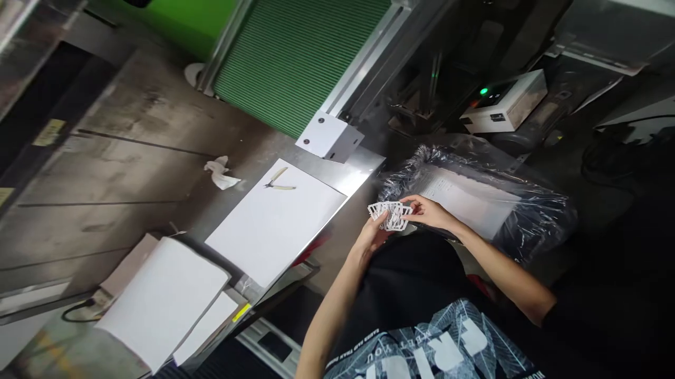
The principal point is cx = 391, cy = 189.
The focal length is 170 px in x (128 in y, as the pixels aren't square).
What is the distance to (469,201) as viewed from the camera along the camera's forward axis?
77.0 centimetres

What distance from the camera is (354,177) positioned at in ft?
1.776

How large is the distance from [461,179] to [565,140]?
986 millimetres

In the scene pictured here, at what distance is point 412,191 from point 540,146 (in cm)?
63.1

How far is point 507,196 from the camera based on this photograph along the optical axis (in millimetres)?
753

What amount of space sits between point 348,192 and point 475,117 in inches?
27.78

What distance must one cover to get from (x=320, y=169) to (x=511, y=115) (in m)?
0.753

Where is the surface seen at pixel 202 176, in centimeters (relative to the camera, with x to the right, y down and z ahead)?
(-73.1, -6.8, 64.7)

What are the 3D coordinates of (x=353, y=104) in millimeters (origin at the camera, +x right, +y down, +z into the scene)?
(-75, -215, 322)

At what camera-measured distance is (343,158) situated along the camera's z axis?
15.15 inches

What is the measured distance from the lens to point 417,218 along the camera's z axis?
1.266ft

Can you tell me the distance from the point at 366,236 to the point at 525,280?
315 mm

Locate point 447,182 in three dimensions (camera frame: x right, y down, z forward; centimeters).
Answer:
(25.3, -4.3, 77.2)

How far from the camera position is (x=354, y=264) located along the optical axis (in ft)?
1.205

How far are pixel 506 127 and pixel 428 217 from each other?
64.9cm

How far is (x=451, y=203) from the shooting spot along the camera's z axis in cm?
78.5

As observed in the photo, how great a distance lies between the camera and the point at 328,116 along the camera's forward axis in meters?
0.315

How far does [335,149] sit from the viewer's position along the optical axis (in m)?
0.335
